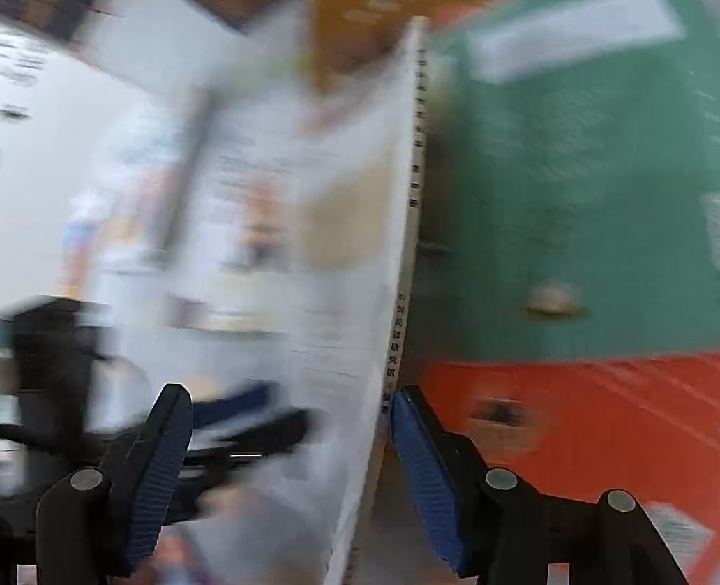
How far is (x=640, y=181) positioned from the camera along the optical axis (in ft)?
0.44

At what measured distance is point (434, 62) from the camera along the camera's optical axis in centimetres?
21.8

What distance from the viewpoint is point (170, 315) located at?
1.222 feet

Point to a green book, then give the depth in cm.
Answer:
(616, 181), 14.1 cm

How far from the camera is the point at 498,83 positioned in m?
0.19

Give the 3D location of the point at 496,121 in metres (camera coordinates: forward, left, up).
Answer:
(0.183, -0.066, 0.077)

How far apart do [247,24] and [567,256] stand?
51.9 cm

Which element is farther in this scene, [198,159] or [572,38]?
[198,159]

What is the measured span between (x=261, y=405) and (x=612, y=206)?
0.21 meters

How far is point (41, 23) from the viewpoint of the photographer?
0.47 m

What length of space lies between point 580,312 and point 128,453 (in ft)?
0.48

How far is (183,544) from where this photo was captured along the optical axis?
277mm

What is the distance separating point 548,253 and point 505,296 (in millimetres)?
25

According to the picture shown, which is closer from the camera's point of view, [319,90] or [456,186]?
[456,186]

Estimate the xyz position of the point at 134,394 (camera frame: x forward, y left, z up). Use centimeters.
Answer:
(39.0, 22.7, -10.7)

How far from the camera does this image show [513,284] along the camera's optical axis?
0.17m

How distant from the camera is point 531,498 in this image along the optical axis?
0.07 m

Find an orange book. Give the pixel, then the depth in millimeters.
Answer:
(630,433), 124 millimeters

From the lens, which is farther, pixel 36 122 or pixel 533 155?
pixel 36 122
